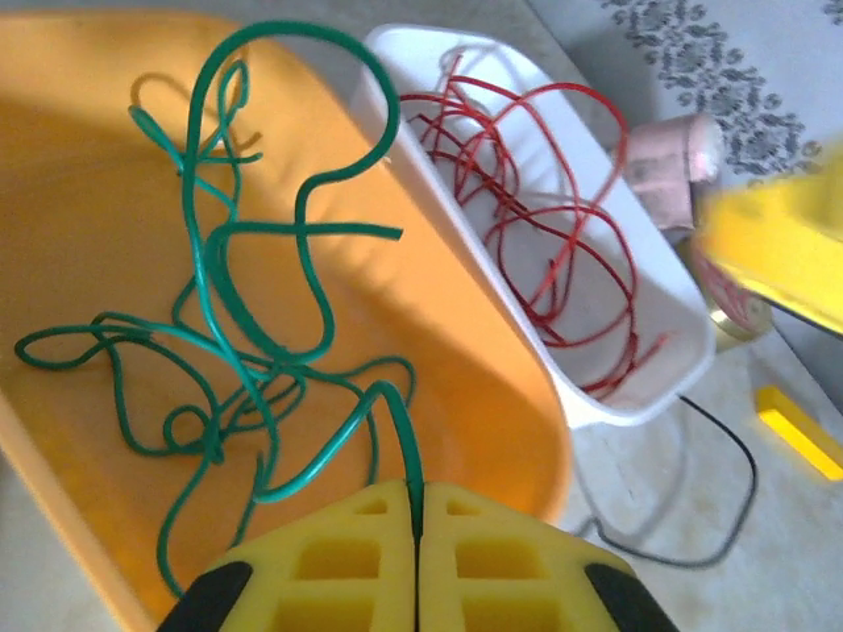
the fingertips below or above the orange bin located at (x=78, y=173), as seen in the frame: Below
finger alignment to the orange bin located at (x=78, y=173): Left by 14.2 cm, up by 3.3 cm
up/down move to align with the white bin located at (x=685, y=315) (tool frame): Down by 6.3 cm
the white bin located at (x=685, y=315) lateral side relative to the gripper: Right
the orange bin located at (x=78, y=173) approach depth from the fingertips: 15.0 cm
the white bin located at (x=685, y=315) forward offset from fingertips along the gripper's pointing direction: 21.5 cm
